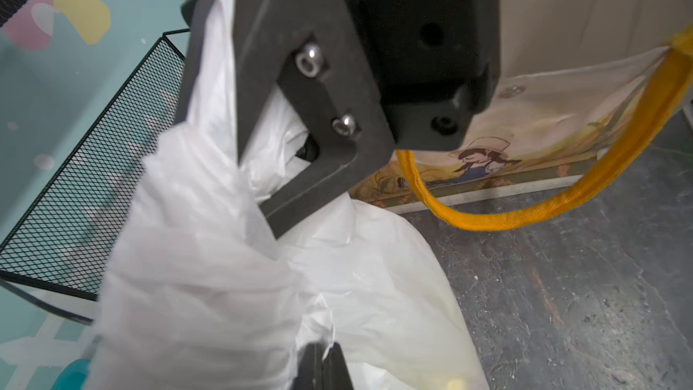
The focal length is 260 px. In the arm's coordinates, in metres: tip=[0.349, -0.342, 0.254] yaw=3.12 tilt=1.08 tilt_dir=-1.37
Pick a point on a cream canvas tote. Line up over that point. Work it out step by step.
Cream canvas tote: pixel (543, 117)
Spot straight below the gripper: (319, 361)
Offset right in the picture ≈ 0.142 m
Offset up in the picture ≈ 0.143 m
Picture right, in the arm's axes = (cos(yaw), sin(yaw)) = (cos(3.12), sin(3.12)) = (-1.000, 0.022)
Picture up, in the arm's axes = (-sin(yaw), cos(yaw)) = (-0.022, -1.000)
Move = offset right × picture right + offset up × picture up = 0.142 × (-1.000, 0.022) + 0.143 × (-0.022, -1.000) = (-0.145, -0.140) m
Goal = tip + move = (0.349, -0.342) + (-0.145, -0.140) = (0.204, -0.482) m
Distance to move = √((-0.145)² + (-0.140)²) = 0.202 m
Lined up before moving (within 0.02 m)? 0.202 ≥ 0.02, so no
